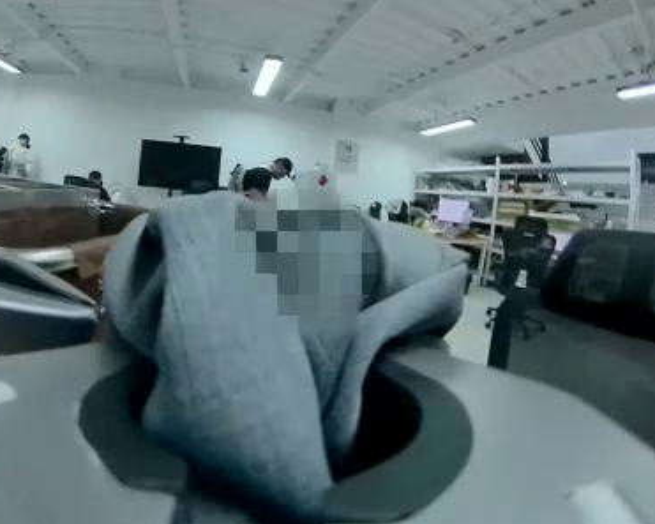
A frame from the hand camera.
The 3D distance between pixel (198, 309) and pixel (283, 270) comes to 2.7 cm.
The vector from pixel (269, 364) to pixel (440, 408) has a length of 4.5 cm.
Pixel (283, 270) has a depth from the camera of 8.1 cm.
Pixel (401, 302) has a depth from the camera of 9.0 cm.
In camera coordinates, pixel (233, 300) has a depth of 7.1 cm.
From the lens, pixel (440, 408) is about 6.7 cm away.
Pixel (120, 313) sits 6.7 cm from the camera.
